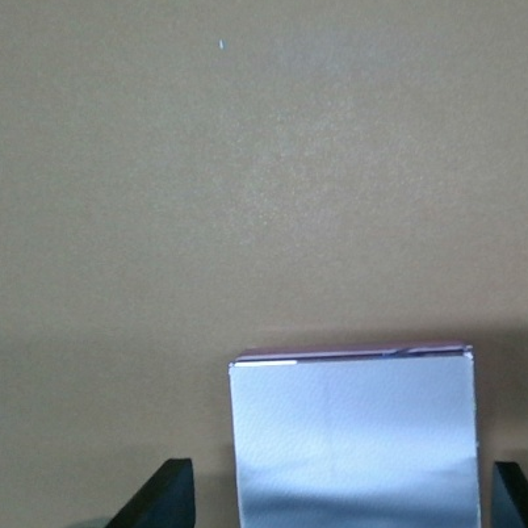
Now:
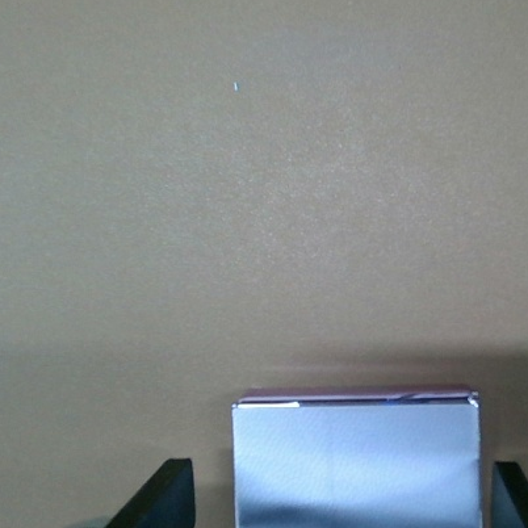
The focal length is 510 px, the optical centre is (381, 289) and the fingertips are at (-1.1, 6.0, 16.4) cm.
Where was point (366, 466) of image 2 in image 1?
[364, 433]
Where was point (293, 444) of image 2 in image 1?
[291, 408]
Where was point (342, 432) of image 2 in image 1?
[339, 393]
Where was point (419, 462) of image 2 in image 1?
[417, 428]
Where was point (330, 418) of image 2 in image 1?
[326, 376]
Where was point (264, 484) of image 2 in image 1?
[265, 455]
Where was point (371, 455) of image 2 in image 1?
[369, 419]
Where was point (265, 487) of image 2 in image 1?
[266, 460]
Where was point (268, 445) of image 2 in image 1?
[266, 409]
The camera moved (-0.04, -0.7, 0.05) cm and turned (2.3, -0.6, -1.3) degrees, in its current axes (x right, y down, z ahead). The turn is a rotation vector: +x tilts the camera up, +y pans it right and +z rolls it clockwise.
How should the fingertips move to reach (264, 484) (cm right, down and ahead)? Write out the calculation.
Match in image 1: (265, 455)
Lens distortion: small
Without the rotation = (265, 455) rotated by (-2.3, 0.6, 1.3) degrees = (265, 475)
Parallax in y = 475 − 484 = -9 px, too small to triangulate
Depth ≈ 15.1 cm
Right of the camera = (x − centre x) × depth ÷ focal length = (264 − 381) × 15.1 ÷ 510 = -3.5 cm
Down from the camera = (y − centre y) × depth ÷ focal length = (484 − 289) × 15.1 ÷ 510 = 5.8 cm
Offset = (right, down, depth) − fingertips = (-3.5, 5.8, 15.1) − (-1.1, 6.0, 16.4) = (-2.4, -0.2, -1.3) cm
If I closed now, would that point be between the fingertips? maybe
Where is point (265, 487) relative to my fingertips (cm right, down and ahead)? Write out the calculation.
Match in image 1: (266, 460)
Lens distortion: small
Without the rotation = (266, 460) rotated by (-2.3, 0.6, 1.3) degrees = (266, 480)
Parallax in y = 480 − 487 = -7 px, too small to triangulate
Depth ≈ 15.1 cm
Right of the camera = (x − centre x) × depth ÷ focal length = (265 − 381) × 15.1 ÷ 510 = -3.4 cm
Down from the camera = (y − centre y) × depth ÷ focal length = (487 − 289) × 15.1 ÷ 510 = 5.9 cm
Offset = (right, down, depth) − fingertips = (-3.4, 5.9, 15.1) − (-1.1, 6.0, 16.4) = (-2.3, -0.1, -1.3) cm
If I closed now, would that point be between the fingertips? maybe
